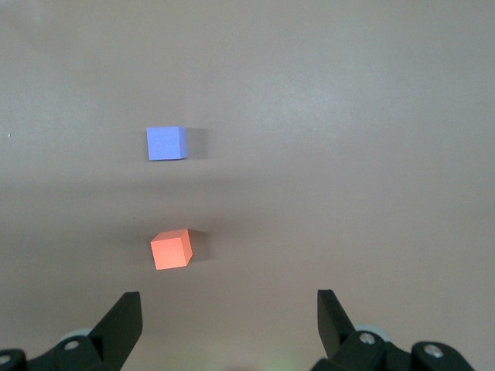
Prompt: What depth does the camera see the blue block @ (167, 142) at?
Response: 55.5cm

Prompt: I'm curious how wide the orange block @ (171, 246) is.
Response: 7.7cm

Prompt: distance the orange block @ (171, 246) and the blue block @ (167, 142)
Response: 20.4cm

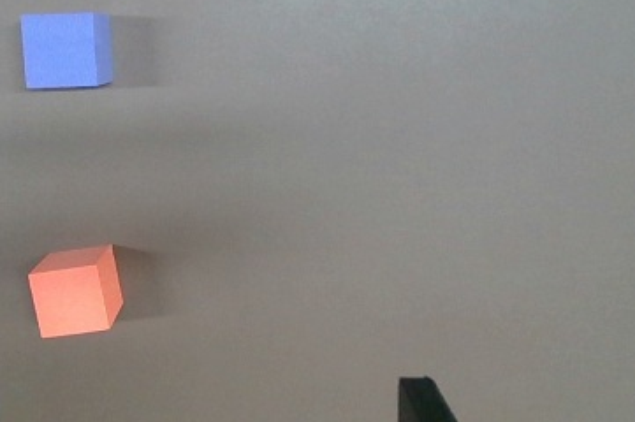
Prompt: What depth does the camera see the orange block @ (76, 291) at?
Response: 59.1cm

